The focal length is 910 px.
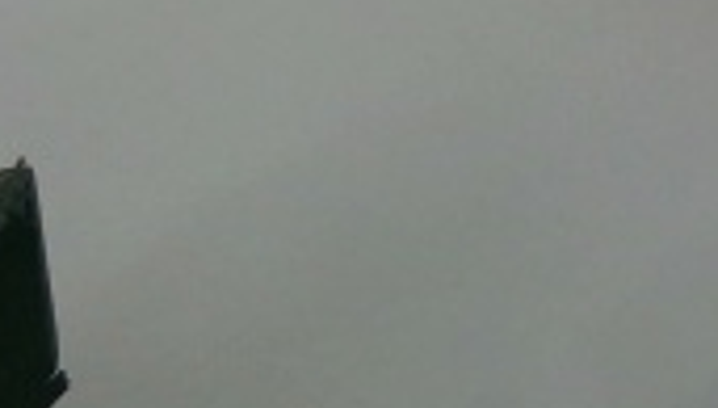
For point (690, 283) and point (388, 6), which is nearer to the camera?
point (690, 283)

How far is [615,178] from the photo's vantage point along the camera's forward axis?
0.597 ft

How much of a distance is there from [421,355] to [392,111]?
61mm

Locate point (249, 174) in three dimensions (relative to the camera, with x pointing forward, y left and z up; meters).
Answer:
(0.189, 0.022, 0.006)

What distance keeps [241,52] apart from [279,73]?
1.2 centimetres

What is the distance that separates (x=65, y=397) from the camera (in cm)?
15.8

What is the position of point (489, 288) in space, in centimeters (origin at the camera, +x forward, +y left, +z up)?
(16.7, -2.4, -1.5)

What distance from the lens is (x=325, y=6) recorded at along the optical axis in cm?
22.6

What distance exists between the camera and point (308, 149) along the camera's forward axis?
0.193m

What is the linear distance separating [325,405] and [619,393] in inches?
1.91

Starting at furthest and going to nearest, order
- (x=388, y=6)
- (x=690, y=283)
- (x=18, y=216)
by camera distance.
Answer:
(x=388, y=6), (x=690, y=283), (x=18, y=216)

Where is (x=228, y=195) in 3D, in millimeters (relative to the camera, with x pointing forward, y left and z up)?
(186, 26, 2)

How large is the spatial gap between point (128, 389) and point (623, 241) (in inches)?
3.65

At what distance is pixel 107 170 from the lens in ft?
0.633

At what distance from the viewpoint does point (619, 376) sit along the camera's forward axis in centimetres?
15.3

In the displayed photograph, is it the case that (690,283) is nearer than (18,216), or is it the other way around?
(18,216)

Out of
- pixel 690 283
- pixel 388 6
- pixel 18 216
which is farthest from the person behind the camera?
pixel 388 6

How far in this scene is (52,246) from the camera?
180 mm

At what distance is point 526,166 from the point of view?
18.6cm

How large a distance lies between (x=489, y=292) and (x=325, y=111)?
0.059 metres

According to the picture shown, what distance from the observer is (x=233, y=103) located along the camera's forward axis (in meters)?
0.204

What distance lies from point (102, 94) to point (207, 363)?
7.8 centimetres
